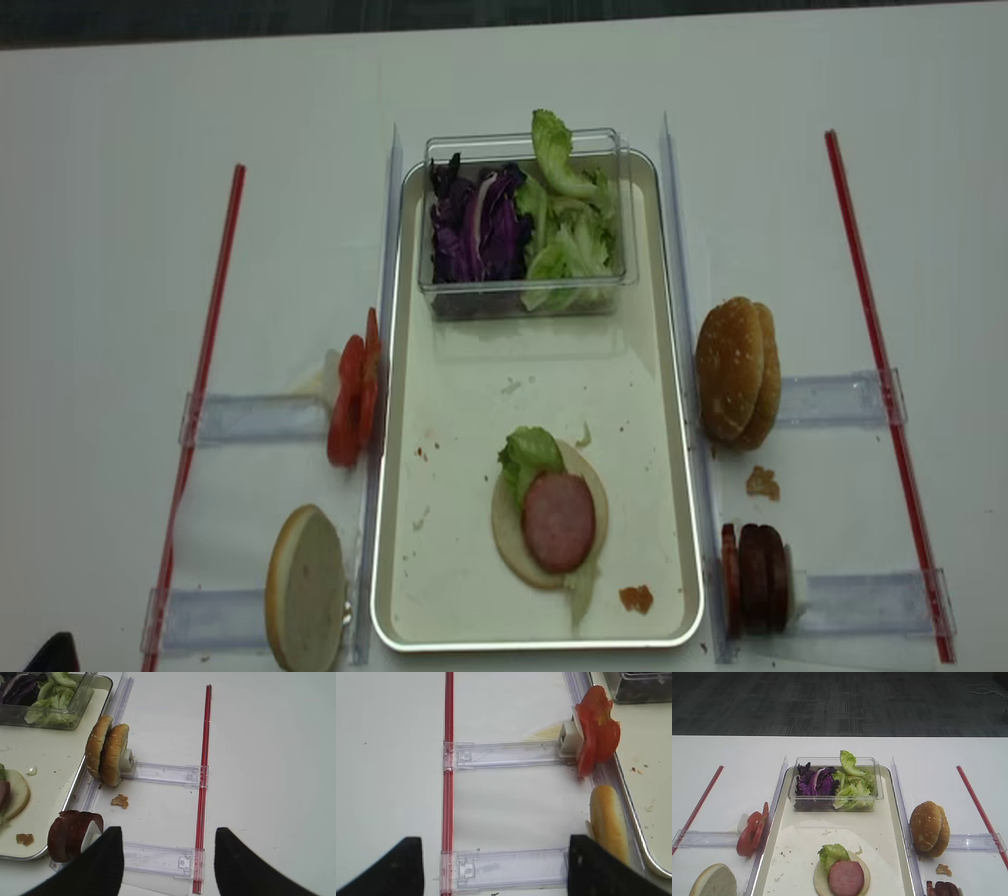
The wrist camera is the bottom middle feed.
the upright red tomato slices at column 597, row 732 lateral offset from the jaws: Right 11.1 cm.
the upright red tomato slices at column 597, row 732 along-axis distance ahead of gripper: 25.8 cm.
